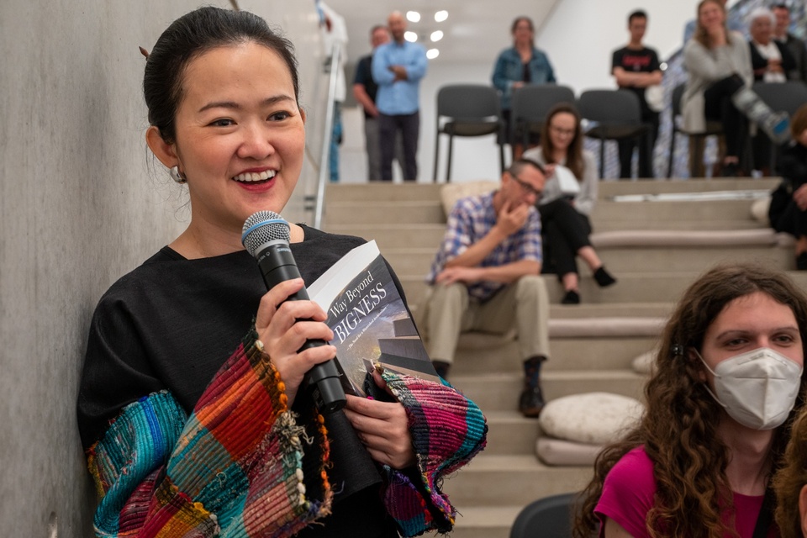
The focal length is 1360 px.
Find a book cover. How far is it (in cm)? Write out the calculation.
Pixel: (368, 319)
Edges: (341, 258), (395, 371)
Span in the image = √((395 − 341)² + (371 − 258)²) = 125 px
Real span ≈ 14.1 cm
Distance = focal length × real span / span in the image = 1360 × 14.1 / 125 = 153.4 cm
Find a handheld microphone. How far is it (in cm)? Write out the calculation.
Pixel: (276, 271)
Edges: (256, 213), (335, 409)
Span in the image = √((335 − 256)² + (409 − 213)²) = 211 px
Real span ≈ 23.1 cm
Distance = focal length × real span / span in the image = 1360 × 23.1 / 211 = 148.9 cm
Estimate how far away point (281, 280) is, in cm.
148.5
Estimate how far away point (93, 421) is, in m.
1.533
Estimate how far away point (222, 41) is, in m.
1.550
